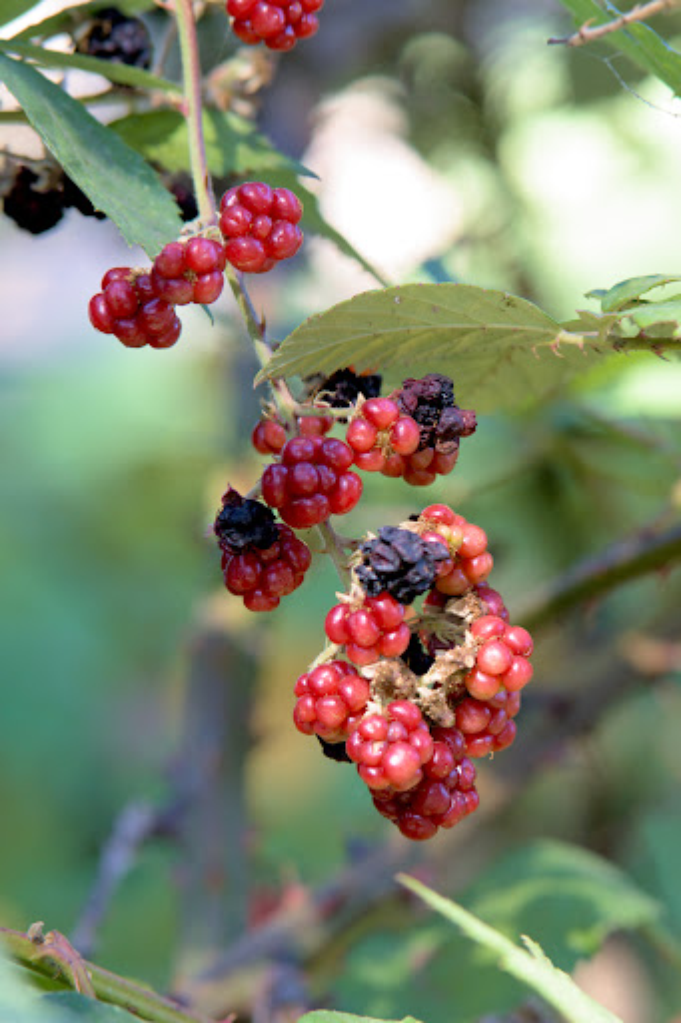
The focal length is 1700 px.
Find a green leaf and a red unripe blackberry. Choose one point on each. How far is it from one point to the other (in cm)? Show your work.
Green leaf: at (440, 340), depth ≈ 25.6 cm
Red unripe blackberry: at (434, 792), depth ≈ 24.0 cm
Gap across the image ≈ 6.5 cm
Depth gap = 25.6 - 24.0 = 1.6 cm
Distance = √(gap across the image² + depth gap²) = √(6.5² + 1.6²) = 6.7 cm
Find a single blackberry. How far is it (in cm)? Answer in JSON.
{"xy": [400, 564], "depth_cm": 22.9}
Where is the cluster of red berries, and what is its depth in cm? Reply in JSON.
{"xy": [422, 652], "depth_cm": 24.8}
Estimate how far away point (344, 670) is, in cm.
23.8
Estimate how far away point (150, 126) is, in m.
0.297
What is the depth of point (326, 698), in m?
0.235
